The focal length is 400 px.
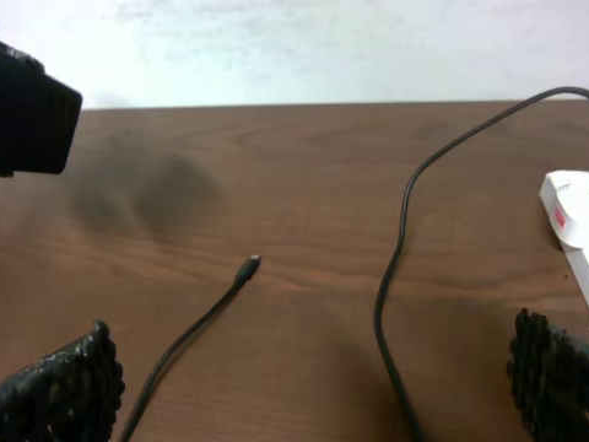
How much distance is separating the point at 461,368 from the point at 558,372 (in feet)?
0.67

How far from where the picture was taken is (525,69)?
50.5 cm

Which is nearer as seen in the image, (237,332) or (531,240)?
(237,332)

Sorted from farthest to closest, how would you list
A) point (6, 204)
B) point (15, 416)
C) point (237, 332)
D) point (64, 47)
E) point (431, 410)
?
point (64, 47) → point (6, 204) → point (237, 332) → point (431, 410) → point (15, 416)

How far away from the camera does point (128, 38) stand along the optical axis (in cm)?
59.1

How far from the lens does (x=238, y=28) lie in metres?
0.55

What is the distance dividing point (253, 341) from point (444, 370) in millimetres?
136

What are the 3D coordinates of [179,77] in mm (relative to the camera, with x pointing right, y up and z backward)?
(-176, 220, -615)

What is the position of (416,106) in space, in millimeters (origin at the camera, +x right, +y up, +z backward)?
(171, 160, -549)

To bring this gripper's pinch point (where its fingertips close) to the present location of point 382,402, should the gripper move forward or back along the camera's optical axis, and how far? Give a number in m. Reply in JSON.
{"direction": "forward", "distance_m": 0.157}

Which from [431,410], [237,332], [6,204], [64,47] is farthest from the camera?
[64,47]

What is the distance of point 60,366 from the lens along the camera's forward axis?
7.9 centimetres

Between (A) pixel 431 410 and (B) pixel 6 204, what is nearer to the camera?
(A) pixel 431 410

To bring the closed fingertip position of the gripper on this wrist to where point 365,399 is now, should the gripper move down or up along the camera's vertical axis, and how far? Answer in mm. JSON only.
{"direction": "down", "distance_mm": 80}

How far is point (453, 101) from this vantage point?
55.0 centimetres

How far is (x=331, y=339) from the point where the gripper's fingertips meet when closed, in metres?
0.20

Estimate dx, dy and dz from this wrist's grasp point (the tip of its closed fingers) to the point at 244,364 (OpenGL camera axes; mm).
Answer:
(-38, -68, -191)

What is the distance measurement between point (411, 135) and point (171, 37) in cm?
37.0

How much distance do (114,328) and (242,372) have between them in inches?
4.71

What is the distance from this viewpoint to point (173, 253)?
15.17 inches

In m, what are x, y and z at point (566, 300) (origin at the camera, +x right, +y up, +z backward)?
(0.202, -0.059, -0.287)

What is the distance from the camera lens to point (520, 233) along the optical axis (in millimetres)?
343

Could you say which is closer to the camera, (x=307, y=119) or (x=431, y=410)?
(x=431, y=410)

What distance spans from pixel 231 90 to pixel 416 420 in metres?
0.52

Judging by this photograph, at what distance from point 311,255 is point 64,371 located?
287mm

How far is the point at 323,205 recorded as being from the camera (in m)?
0.41

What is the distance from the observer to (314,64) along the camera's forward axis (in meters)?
0.56
